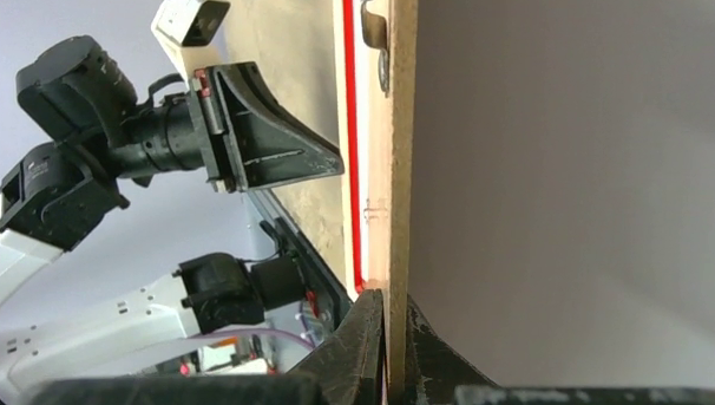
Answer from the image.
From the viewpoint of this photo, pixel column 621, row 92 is 0.195 m away.
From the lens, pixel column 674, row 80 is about 0.174 m away.
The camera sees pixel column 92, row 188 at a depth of 0.433 m.
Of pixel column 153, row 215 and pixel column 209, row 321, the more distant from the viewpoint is pixel column 153, row 215.
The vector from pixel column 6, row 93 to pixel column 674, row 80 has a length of 0.786 m.
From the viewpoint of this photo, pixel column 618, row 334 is 0.224 m away.
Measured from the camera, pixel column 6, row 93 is 0.705 m away.
